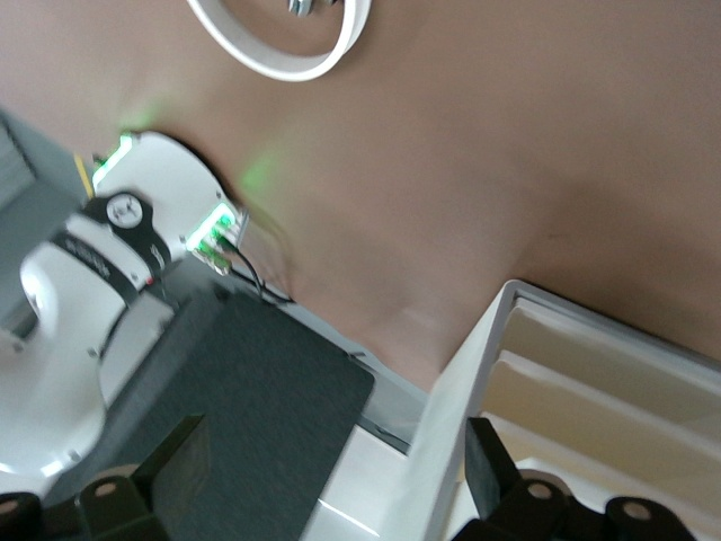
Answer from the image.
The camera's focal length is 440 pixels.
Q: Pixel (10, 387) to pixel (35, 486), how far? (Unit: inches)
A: About 4.1 inches apart.
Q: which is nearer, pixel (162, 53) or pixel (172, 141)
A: Pretty sure it's pixel (162, 53).
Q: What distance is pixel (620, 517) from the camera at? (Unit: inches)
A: I'd say 3.7 inches.
